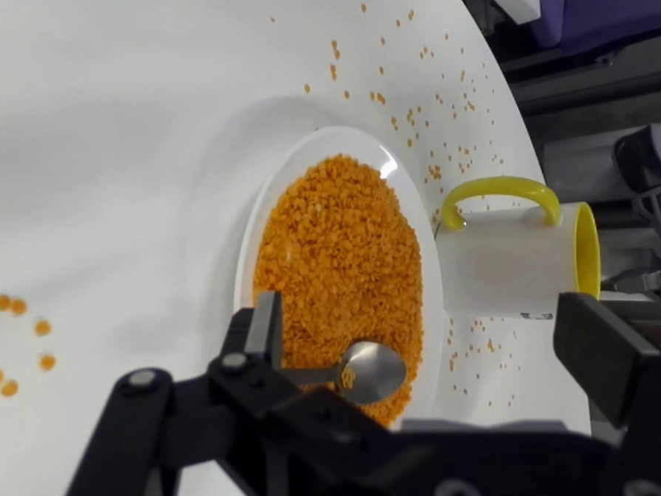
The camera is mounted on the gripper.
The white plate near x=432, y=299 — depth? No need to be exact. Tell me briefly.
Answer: Maybe 0.33 m.
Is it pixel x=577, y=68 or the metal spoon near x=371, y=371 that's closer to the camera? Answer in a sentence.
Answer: The metal spoon near x=371, y=371 is nearer the lens.
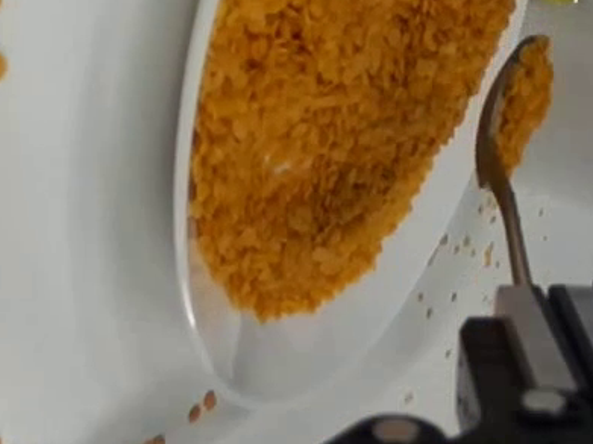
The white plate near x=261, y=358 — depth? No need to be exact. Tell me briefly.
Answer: Maybe 0.26 m.
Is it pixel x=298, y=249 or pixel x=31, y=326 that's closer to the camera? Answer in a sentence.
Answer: Pixel x=31, y=326 is nearer the lens.
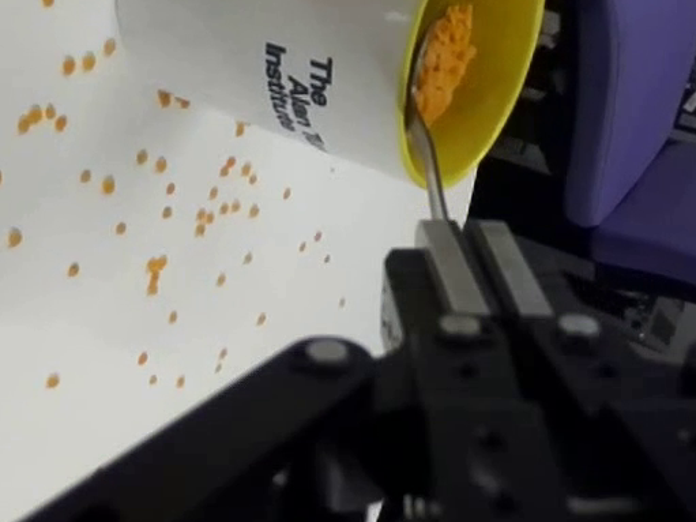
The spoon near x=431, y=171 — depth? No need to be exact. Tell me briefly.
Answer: Maybe 0.23 m.
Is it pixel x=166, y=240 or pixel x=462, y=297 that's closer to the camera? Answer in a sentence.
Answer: Pixel x=462, y=297 is nearer the lens.
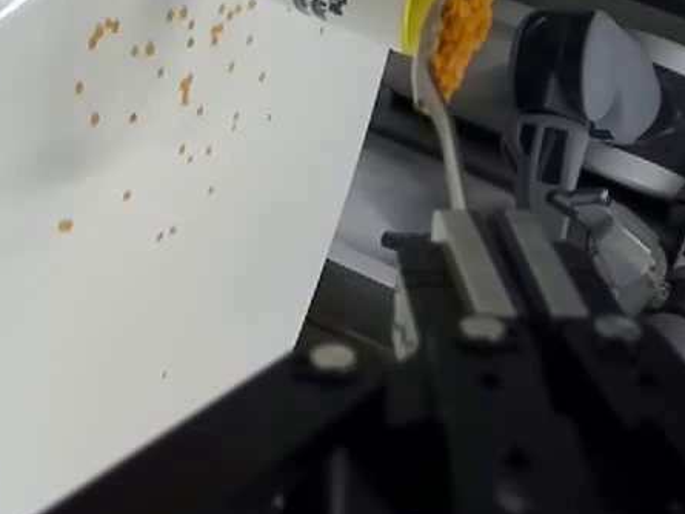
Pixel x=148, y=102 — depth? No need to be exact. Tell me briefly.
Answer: Maybe 0.40 m.
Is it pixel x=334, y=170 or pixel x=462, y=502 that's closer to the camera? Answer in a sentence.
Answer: Pixel x=462, y=502 is nearer the lens.
